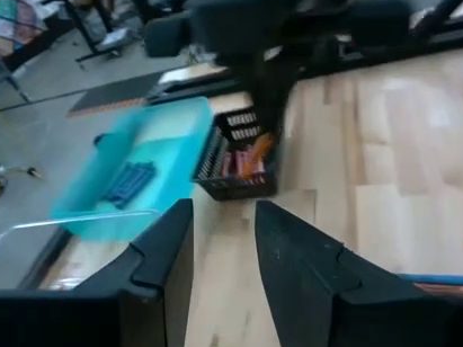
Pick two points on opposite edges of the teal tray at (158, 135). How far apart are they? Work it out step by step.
True size: about 27.5 cm
Opposite edges: (94, 239), (194, 98)
Size in the image = sqrt((194 - 94)^2 + (239 - 98)^2) = 173 px
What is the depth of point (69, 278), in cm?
48.8
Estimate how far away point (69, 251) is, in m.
0.533
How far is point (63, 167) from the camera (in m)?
2.684
